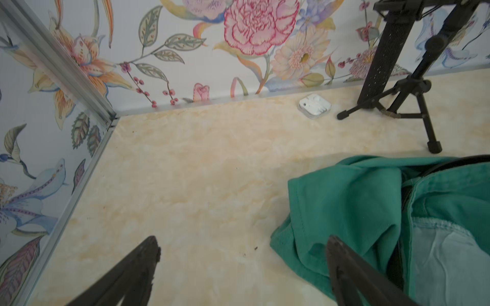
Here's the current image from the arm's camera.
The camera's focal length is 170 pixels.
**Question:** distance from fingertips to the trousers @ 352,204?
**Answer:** It's 20.6 centimeters.

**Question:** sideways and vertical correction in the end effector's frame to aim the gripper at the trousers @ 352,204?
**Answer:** The gripper should go 15.0 centimeters right and 8.1 centimeters down.

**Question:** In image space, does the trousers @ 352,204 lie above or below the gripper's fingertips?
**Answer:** The trousers @ 352,204 appears above the gripper's fingertips in the picture.

